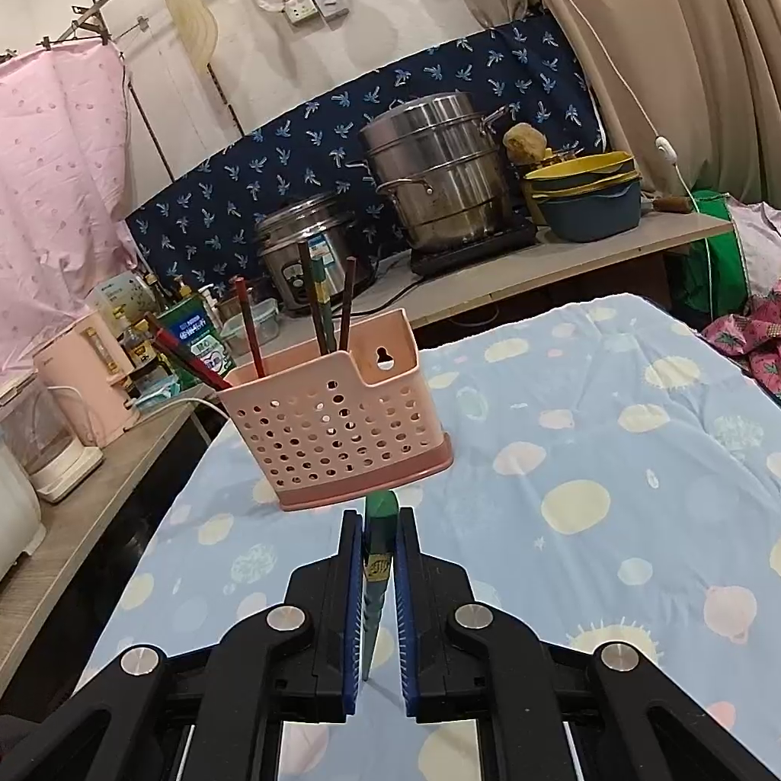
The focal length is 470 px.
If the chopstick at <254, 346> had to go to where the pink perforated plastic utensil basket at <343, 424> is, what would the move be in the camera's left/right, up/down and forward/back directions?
0.082 m to the right, then 0.071 m down, then 0.004 m forward
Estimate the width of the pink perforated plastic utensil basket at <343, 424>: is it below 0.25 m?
Yes
